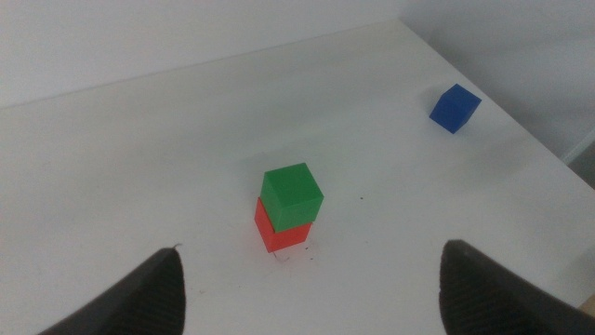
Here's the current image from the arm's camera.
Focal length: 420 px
[request] Pixel x=470, y=185: more than 60 in from the lens or not? Answer in JSON.
[reply] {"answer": false}
[request] Find the distance between pixel x=131, y=25 and the camera. Give it in inches. Answer in JSON.
[reply] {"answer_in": 23.7}
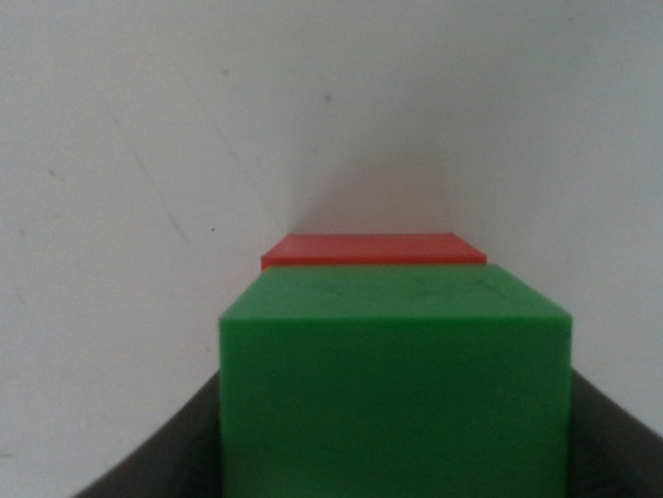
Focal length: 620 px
[request] Pixel x=598, y=277: more than 20 in from the lens or not? Answer in JSON.
[reply] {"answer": false}
[request] Find the distance between pixel x=524, y=305 and the camera. Give it in inches. Answer in JSON.
[reply] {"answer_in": 4.0}
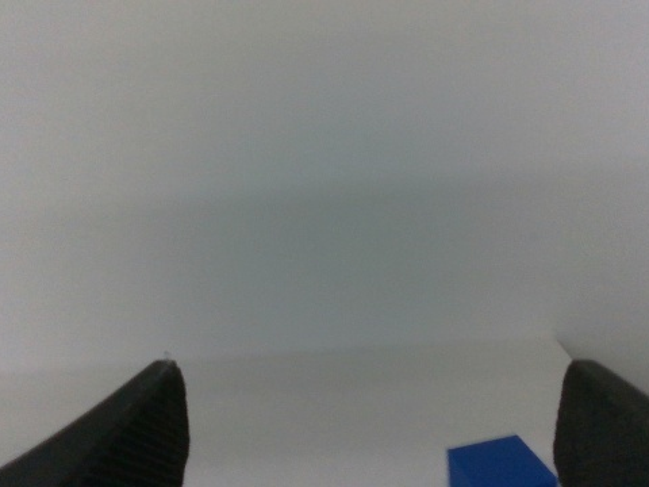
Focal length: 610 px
[request] Pixel x=272, y=48: more than 15 in from the lens or not? Answer in JSON.
[reply] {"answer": true}
[request] Find the distance between pixel x=419, y=219 and the camera. Give it in inches. Answer in JSON.
[reply] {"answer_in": 25.0}
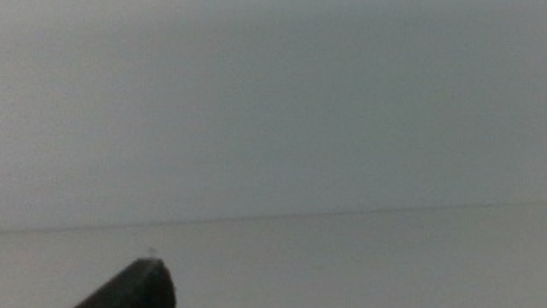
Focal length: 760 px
[request] Pixel x=156, y=65: more than 62 in from the lens or not? Answer in JSON.
[reply] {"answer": false}
[request] Find the distance between pixel x=446, y=115 and the camera. Give it in inches. Answer in JSON.
[reply] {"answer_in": 25.0}
